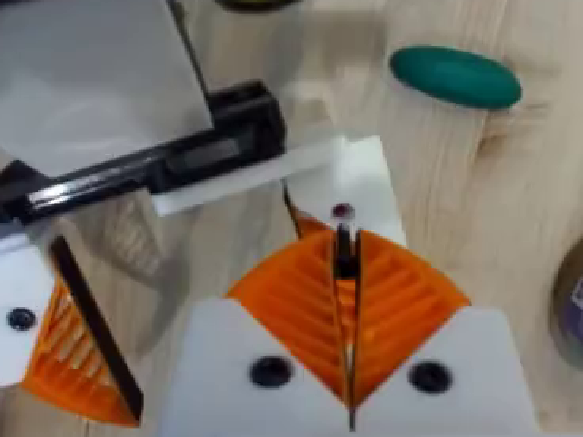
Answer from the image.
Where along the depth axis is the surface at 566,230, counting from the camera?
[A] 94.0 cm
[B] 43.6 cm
B
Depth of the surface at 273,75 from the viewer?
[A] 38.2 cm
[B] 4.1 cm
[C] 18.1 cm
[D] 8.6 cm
A
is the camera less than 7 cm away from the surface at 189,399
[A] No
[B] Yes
A
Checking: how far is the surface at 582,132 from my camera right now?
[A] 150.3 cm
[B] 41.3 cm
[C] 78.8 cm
B
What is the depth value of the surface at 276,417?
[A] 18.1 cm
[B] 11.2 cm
B
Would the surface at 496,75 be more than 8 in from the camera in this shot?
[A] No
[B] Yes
B
